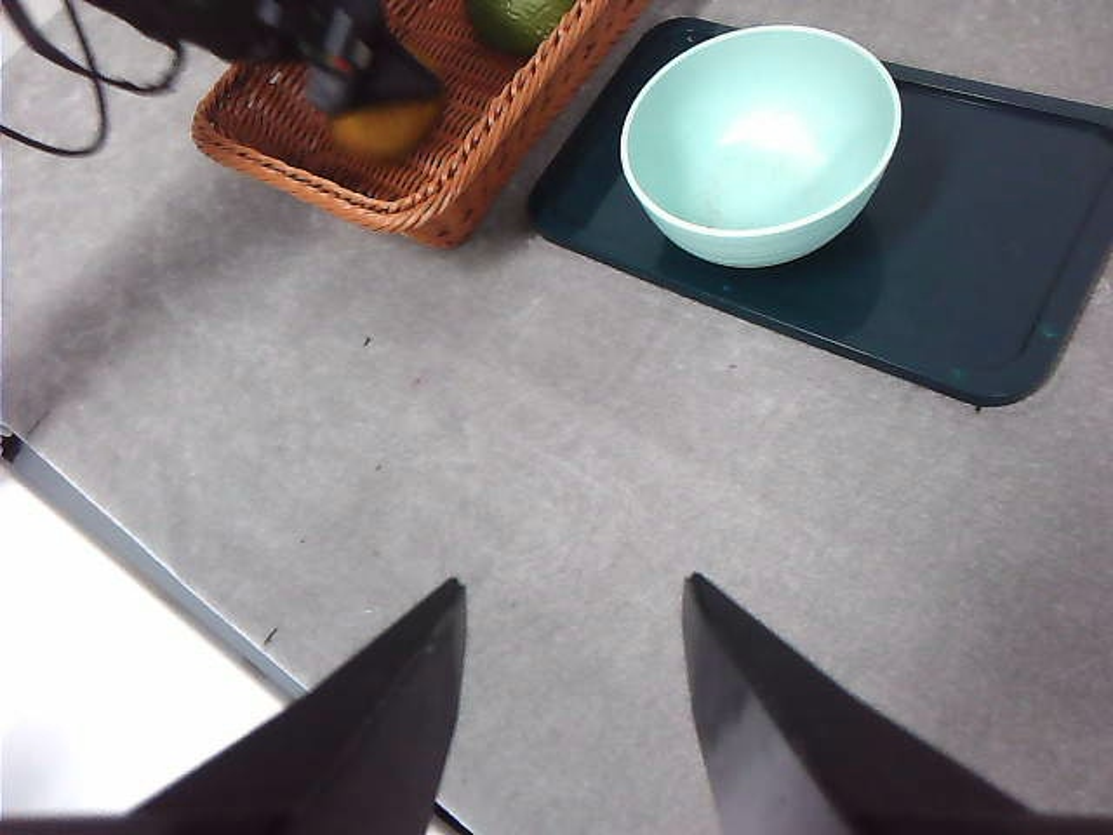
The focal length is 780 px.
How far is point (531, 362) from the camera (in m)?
0.40
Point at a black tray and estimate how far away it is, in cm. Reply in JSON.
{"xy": [952, 287], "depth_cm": 35.2}
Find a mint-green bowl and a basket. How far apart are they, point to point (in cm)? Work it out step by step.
Mint-green bowl: at (759, 140), depth ≈ 40.1 cm
Basket: at (256, 126), depth ≈ 47.7 cm
Difference in the image plane ≈ 28.8 cm
Depth difference = 47.7 - 40.1 = 7.6 cm
Distance = sqrt(difference in the image plane^2 + depth difference^2) = sqrt(28.8^2 + 7.6^2) = 29.8 cm
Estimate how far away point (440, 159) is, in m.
0.46
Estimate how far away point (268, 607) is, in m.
0.38
